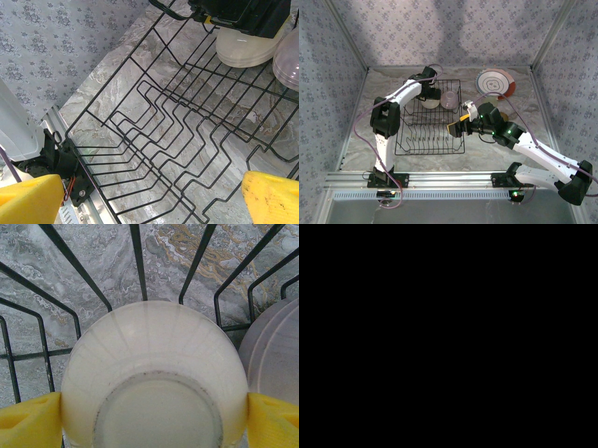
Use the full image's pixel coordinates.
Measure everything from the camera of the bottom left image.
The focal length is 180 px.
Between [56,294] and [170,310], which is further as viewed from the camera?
[56,294]

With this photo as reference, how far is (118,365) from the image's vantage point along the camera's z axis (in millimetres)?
66

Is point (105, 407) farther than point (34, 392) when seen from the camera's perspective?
No

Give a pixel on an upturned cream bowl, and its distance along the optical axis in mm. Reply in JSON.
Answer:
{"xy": [154, 364], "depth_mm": 65}

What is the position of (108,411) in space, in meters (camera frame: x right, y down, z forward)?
(-0.015, 0.027, 0.066)

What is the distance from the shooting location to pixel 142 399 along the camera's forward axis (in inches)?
2.61

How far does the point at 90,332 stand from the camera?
0.077 m

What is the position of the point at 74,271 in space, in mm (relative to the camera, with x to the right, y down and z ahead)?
(-63, -53, 149)

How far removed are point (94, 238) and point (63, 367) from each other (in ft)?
0.360

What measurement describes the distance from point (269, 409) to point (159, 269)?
0.402 ft

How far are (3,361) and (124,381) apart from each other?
0.146 metres

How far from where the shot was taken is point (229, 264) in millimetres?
152

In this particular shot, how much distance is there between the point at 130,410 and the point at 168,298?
106 mm

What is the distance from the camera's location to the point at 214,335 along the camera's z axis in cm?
7.5

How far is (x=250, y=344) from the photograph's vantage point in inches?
4.66

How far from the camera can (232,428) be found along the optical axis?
2.46 inches

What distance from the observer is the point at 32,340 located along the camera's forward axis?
153 mm
